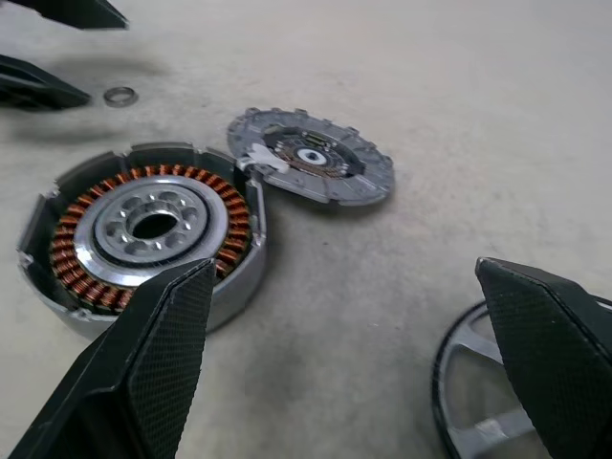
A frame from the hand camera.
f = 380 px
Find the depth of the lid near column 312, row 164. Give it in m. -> Approx. 0.187 m.
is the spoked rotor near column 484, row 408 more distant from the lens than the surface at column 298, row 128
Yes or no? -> No.
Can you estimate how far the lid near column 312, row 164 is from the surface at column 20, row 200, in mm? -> Approx. 140 mm.
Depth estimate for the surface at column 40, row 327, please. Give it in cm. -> Approx. 13.9 cm.
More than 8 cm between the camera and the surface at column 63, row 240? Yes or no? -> Yes.
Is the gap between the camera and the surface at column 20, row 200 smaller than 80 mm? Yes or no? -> No.
